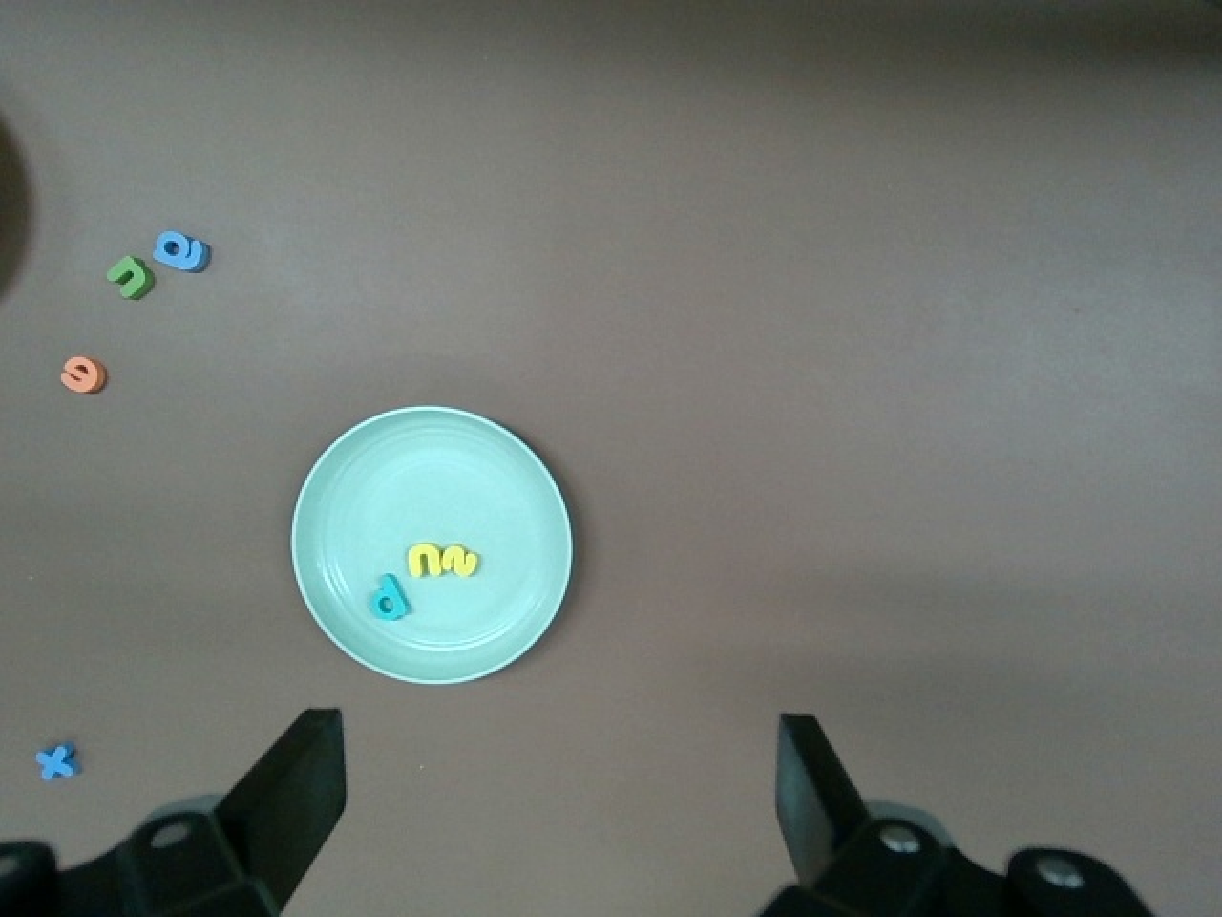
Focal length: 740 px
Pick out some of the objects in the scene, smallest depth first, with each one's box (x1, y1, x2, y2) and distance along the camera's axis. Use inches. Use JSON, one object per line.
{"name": "blue letter", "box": [153, 231, 210, 273], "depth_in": 20.8}
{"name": "orange letter", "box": [61, 355, 107, 394], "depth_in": 20.9}
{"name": "yellow letter", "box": [441, 544, 479, 577], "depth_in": 21.0}
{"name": "turquoise plate", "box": [292, 407, 573, 684], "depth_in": 21.1}
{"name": "blue letter", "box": [370, 573, 409, 621], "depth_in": 21.2}

